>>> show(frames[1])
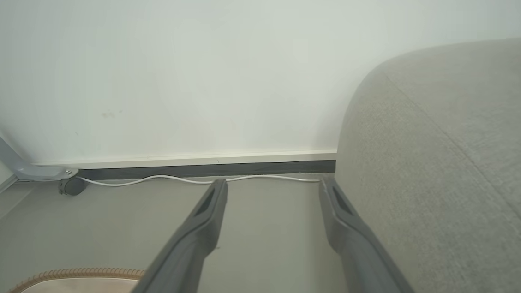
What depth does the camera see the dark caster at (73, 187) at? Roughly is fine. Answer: About 0.69 m from the camera.
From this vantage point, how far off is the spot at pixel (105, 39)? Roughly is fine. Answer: Looks like 0.49 m.
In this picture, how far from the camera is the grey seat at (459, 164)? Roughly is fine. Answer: 0.14 m or so.
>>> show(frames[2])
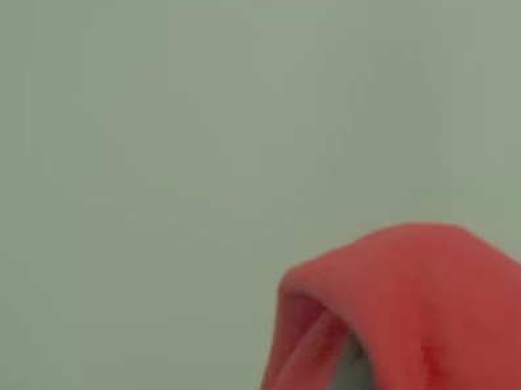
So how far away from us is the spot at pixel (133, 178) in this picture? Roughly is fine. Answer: It's about 0.56 m away.
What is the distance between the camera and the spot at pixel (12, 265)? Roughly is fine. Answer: About 0.52 m.
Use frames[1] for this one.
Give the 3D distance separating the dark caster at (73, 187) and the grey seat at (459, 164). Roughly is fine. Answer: Just about 0.89 m.
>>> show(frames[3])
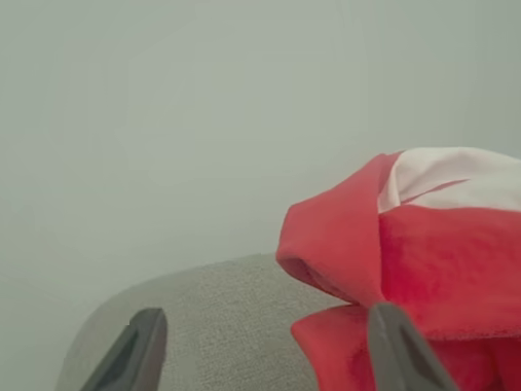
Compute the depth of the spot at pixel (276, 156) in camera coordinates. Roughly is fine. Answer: I'd estimate 0.57 m.
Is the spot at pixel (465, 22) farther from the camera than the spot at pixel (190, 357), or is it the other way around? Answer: I'd go with the spot at pixel (465, 22).
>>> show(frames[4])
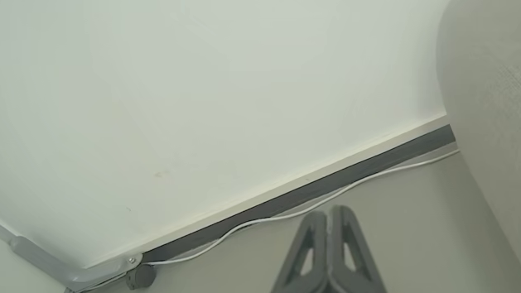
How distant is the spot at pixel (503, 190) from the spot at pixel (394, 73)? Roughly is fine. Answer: About 0.41 m, straight-line.
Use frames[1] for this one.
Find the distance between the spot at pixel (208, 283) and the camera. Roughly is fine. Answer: The camera is 0.42 m from the spot at pixel (208, 283).
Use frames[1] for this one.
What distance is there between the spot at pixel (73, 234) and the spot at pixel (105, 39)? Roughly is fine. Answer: I'd say 0.47 m.
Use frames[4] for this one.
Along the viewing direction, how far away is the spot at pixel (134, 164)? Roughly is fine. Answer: I'd say 0.88 m.
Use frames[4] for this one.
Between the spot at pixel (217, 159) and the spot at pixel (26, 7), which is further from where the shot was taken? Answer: It would be the spot at pixel (217, 159).
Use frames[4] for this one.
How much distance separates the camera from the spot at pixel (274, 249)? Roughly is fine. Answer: Approximately 0.83 m.
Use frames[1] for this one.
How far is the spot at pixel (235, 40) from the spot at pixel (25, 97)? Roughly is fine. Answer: Estimated: 0.58 m.
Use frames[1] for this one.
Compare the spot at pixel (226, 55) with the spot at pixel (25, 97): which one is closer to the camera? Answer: It looks like the spot at pixel (226, 55) is nearer.
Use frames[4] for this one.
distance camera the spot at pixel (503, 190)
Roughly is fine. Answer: Maybe 0.36 m.
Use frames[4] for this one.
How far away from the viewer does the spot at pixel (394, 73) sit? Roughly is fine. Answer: The camera is 0.72 m from the spot at pixel (394, 73).
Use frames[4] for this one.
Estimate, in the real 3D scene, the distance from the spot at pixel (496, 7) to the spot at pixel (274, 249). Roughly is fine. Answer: That's roughly 0.61 m.
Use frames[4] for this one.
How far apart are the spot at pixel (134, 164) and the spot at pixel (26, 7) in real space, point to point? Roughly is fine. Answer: Roughly 0.32 m in a straight line.
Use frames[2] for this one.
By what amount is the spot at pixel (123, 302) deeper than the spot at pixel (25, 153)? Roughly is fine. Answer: by 0.08 m
